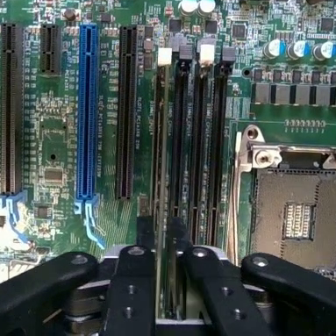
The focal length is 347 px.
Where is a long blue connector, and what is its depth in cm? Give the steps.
Pixel: (87, 111)
Edges: (84, 24), (89, 238)
Size in the image = sqrt((89 - 84)**2 + (238 - 24)**2) = 214 px
True size ~ 10.7 cm
Depth = focal length * true size / size in the image = 347 * 10.7 / 214 = 17.3 cm
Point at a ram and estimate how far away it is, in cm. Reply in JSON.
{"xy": [161, 144], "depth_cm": 18.3}
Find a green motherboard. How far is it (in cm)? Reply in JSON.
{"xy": [63, 144], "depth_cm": 18.7}
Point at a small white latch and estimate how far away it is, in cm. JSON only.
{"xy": [163, 54], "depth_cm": 16.5}
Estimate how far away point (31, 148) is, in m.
0.187
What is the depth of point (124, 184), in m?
0.182
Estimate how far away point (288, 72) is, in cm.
18.1
